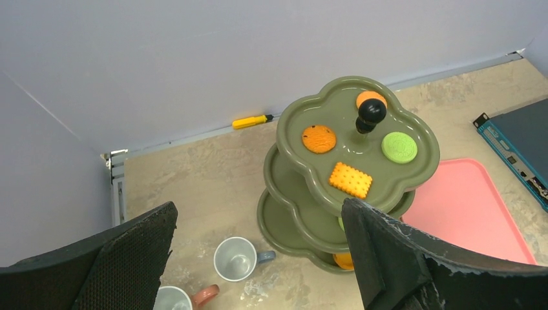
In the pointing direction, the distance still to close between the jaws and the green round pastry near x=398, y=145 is 6.6 in.
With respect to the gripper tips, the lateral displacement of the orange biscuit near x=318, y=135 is 2.4 in right.
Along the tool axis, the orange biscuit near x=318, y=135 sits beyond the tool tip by 7.0 in.
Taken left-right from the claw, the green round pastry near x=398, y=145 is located 6.3 in right.
